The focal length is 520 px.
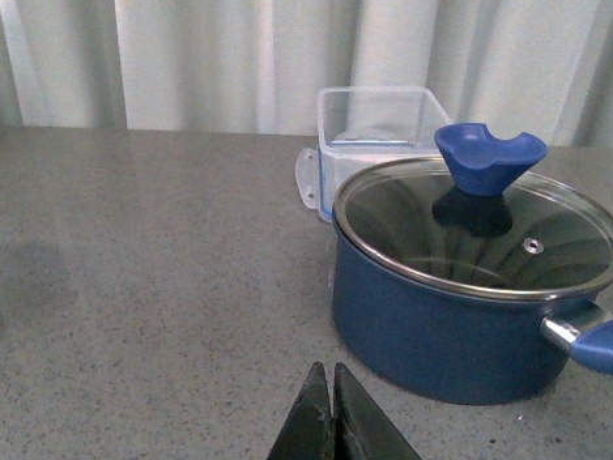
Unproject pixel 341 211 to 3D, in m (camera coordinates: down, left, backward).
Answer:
(-0.011, -0.022, -0.331)

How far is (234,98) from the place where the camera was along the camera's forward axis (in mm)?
715

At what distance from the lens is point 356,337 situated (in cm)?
33.2

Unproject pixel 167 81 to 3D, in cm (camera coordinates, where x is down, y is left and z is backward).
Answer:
(-19.6, 18.4, -69.1)

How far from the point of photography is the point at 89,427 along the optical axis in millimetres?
282

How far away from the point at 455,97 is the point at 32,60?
1.833 ft

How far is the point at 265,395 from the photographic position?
0.311m

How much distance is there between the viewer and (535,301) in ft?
0.866

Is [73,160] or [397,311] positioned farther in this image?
[73,160]

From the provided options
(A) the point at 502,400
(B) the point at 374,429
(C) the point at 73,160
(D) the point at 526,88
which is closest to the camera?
(B) the point at 374,429

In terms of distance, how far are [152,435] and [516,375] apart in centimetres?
20.9

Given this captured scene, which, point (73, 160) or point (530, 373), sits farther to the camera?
point (73, 160)

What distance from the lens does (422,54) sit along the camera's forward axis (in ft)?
2.149

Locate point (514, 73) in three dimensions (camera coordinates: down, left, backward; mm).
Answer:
(-193, -257, -673)

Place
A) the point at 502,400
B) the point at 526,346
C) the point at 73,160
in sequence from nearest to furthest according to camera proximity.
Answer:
the point at 526,346 → the point at 502,400 → the point at 73,160

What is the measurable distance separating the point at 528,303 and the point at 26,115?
0.712 m

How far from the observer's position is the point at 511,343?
28.1 cm

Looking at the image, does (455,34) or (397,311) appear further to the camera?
(455,34)

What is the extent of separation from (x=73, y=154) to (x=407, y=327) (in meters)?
0.513

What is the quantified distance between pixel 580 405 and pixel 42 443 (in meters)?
0.315

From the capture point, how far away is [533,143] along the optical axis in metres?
0.310

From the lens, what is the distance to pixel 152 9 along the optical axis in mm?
642

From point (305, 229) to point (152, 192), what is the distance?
178 millimetres
